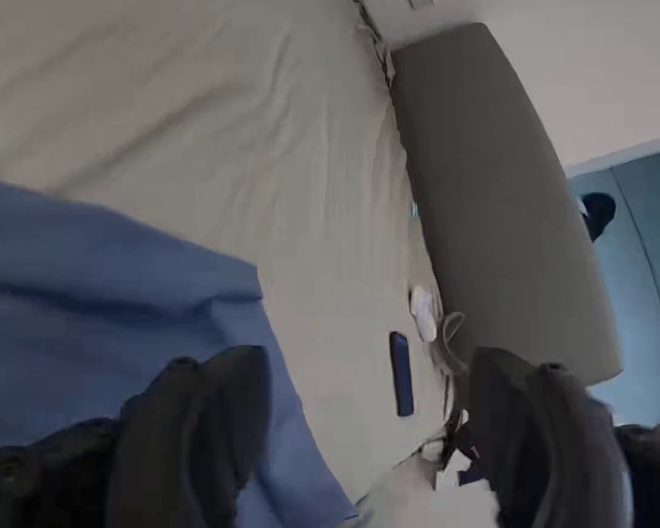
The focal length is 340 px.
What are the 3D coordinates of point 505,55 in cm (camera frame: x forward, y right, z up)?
(112.2, 73.3, 86.1)

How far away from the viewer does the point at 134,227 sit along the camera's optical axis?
0.182 m

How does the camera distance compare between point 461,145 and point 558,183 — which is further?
point 461,145

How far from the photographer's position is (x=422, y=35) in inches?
50.23

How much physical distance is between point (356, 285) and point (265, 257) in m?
0.205

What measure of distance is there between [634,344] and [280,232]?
405.0cm

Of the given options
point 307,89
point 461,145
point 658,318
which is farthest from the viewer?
point 658,318

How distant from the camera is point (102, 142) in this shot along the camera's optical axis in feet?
0.560

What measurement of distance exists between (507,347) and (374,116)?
72.3 centimetres

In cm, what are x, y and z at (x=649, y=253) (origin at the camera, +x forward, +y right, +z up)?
(272.9, 354.8, -6.7)

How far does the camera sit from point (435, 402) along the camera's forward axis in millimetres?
740

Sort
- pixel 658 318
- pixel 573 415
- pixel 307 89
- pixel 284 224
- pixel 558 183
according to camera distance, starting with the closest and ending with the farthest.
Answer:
pixel 573 415 < pixel 284 224 < pixel 307 89 < pixel 558 183 < pixel 658 318

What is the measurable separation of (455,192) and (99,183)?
1.025m

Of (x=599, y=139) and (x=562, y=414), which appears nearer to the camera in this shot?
(x=562, y=414)

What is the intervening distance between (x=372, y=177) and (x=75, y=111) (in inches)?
23.42

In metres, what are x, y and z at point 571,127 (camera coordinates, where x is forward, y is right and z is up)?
(0.935, 0.848, 0.456)

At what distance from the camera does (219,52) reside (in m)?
0.286

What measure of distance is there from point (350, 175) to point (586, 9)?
5.171 ft

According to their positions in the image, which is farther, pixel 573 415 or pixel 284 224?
pixel 284 224

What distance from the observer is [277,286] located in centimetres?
31.7

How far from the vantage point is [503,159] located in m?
0.972

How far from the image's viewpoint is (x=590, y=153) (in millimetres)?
886

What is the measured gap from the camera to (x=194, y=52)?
0.830ft
